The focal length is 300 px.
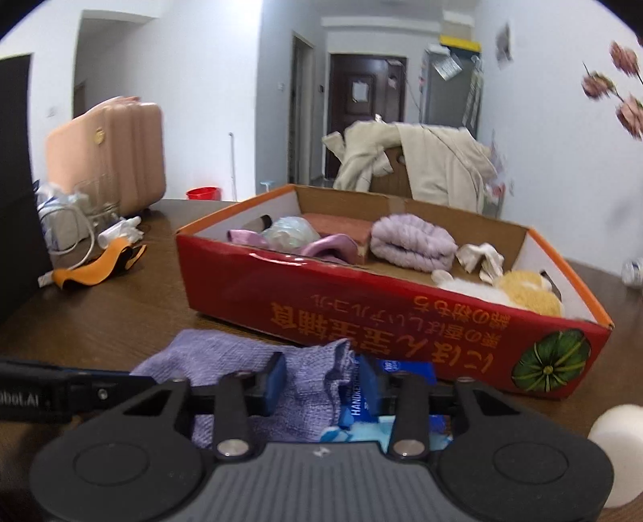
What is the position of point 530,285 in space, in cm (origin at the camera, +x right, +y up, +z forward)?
(16.9, 0.4, 20.3)

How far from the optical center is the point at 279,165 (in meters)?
3.080

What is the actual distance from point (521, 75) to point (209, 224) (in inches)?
75.10

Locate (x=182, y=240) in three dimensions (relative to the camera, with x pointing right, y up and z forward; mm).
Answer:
(-106, 38, 206)

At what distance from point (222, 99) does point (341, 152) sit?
205.5cm

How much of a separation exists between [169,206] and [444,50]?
280.4cm

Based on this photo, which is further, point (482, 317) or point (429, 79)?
point (429, 79)

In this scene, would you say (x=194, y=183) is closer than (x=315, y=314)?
No

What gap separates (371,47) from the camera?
10.763 feet

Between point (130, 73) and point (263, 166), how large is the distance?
2179mm

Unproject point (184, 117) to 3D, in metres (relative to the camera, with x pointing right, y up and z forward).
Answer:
(-1.399, 1.745, 2.409)

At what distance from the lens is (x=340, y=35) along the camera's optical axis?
3.260 m

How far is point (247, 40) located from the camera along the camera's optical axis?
6.232 feet

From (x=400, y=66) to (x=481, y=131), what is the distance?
7.521 feet

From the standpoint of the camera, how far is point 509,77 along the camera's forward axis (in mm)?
1276

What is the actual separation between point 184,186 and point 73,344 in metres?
3.142

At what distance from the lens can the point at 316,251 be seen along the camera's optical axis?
0.233m

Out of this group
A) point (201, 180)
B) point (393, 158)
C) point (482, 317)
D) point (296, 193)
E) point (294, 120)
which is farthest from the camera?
point (294, 120)

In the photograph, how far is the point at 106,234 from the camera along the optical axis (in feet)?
1.162

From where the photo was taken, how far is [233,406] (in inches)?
2.97

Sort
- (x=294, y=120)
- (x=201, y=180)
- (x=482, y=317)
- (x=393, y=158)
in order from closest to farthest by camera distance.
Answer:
1. (x=482, y=317)
2. (x=393, y=158)
3. (x=201, y=180)
4. (x=294, y=120)

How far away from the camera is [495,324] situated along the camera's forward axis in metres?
0.154

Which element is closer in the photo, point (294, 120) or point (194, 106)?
point (194, 106)
